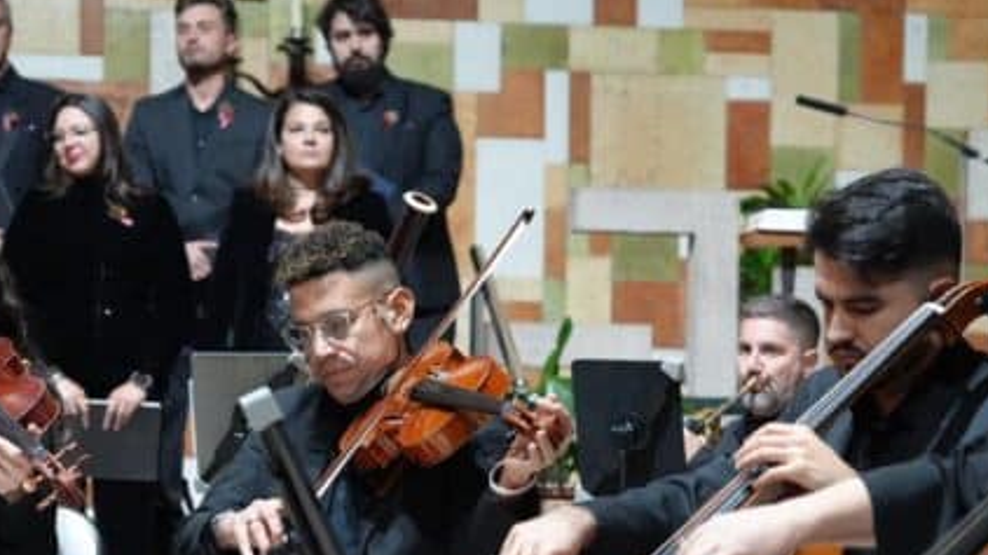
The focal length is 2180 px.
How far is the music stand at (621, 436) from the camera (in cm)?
371.3
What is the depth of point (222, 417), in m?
3.932
